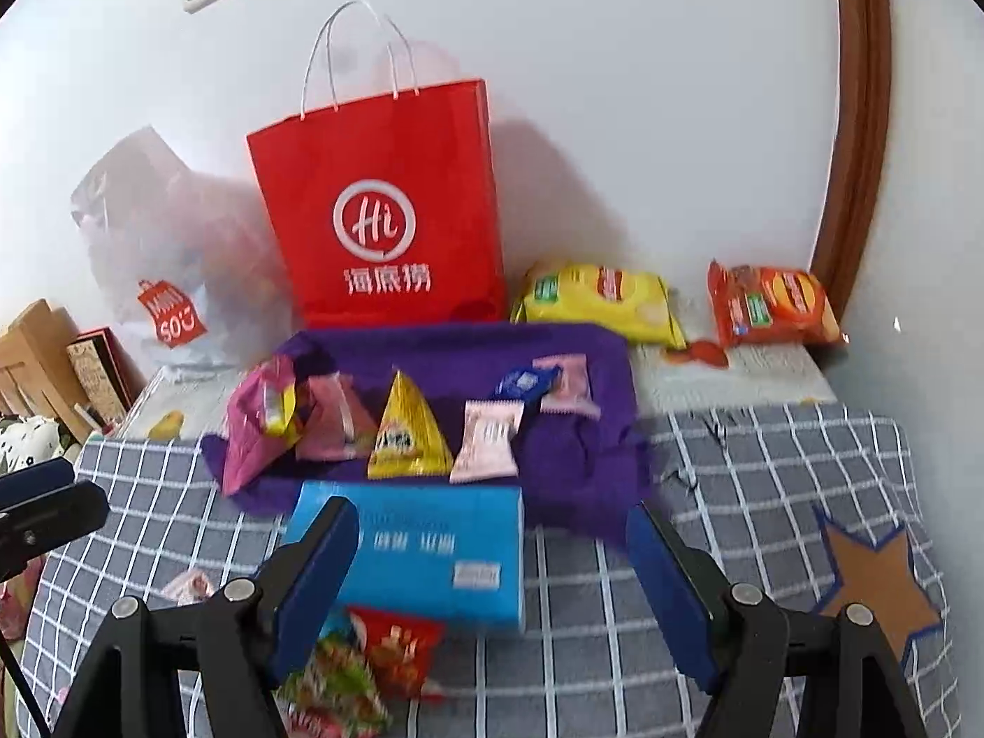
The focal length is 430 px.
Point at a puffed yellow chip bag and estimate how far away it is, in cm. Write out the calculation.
Position in the image: (411, 445)
Endpoints: (380, 422), (445, 443)
Size in pixels = √((445 - 380)² + (443 - 422)²) = 68 px
Physical size ≈ 5.7 cm
Depth = focal length · physical size / size in pixels = 430 · 5.7 / 68 = 36.0 cm
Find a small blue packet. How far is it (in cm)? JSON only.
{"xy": [523, 385], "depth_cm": 37.6}
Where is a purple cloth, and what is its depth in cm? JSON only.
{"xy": [581, 470], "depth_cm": 32.9}
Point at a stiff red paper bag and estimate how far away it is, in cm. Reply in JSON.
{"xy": [379, 189], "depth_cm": 35.4}
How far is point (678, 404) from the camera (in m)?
0.39
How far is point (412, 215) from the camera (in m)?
0.37
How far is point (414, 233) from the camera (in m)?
0.38
